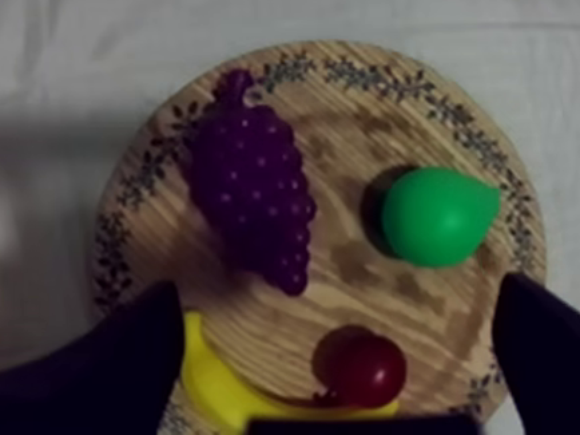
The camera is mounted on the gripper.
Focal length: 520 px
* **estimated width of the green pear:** 7.0 centimeters
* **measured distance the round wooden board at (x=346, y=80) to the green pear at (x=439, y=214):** 11.3 centimeters
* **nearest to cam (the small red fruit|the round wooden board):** The small red fruit
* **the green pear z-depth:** 30.9 centimeters
